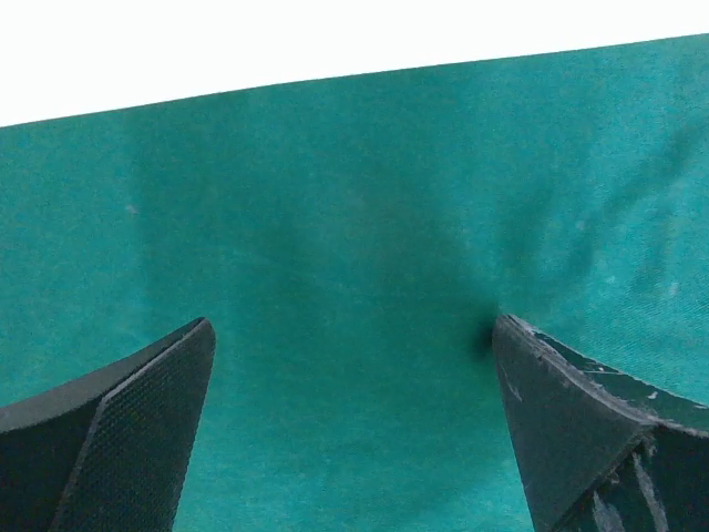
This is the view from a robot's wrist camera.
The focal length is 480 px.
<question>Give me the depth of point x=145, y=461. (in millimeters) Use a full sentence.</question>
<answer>The range from the camera to point x=145, y=461 is 98 millimeters.</answer>
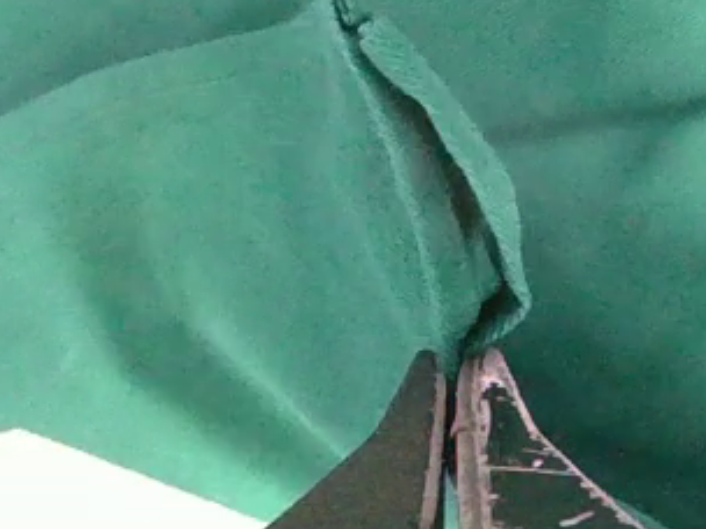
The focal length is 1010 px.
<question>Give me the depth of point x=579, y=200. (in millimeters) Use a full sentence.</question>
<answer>The range from the camera to point x=579, y=200 is 230 millimeters.</answer>
